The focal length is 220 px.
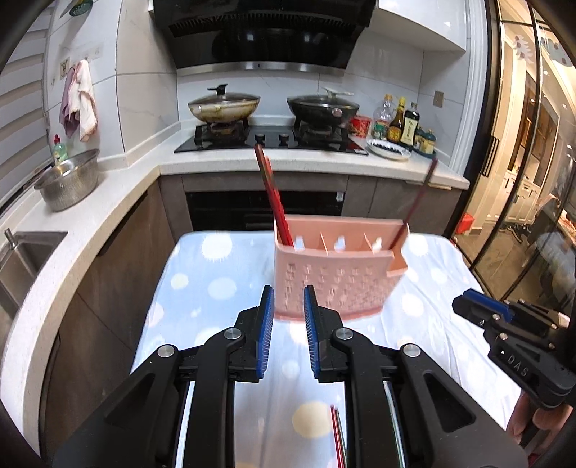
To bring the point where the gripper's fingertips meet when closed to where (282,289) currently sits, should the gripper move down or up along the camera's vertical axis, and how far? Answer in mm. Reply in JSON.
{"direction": "down", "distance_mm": 37}

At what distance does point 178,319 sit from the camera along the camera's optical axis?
0.292 meters

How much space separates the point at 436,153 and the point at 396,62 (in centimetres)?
61.3

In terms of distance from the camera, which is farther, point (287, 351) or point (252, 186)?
point (252, 186)

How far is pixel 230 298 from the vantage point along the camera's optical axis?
33.6 cm

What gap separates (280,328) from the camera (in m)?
0.304

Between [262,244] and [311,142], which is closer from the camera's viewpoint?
[262,244]

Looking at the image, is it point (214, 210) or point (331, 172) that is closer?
point (331, 172)

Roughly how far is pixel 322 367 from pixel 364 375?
0.015m

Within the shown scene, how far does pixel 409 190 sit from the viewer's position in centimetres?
80.5

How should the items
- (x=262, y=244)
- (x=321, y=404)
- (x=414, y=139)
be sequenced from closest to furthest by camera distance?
1. (x=321, y=404)
2. (x=262, y=244)
3. (x=414, y=139)

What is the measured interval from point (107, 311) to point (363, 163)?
895 mm

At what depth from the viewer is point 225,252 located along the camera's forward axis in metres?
0.408

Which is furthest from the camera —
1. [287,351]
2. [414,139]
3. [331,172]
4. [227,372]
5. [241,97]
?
[414,139]

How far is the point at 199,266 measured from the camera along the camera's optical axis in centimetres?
38.2

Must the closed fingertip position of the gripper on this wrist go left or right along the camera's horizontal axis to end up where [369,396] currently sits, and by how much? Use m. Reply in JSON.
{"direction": "right", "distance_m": 0.024}

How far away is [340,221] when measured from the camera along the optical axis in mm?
283

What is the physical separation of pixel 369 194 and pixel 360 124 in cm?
47.7

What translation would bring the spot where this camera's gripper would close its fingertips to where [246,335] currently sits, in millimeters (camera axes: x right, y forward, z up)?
(-17, -48, -7)

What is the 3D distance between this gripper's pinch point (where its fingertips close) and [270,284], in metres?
0.242

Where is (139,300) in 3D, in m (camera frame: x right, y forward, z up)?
(-0.457, 0.547, -0.206)

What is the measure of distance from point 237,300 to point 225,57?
110.8 centimetres

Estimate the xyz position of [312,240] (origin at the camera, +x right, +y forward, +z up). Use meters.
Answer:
(0.032, 0.296, -0.009)

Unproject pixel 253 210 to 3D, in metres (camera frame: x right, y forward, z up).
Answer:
(-0.130, 0.818, 0.085)

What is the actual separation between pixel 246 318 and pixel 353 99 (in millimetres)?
1328

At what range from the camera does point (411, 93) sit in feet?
3.381

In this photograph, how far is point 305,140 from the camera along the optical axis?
0.871m
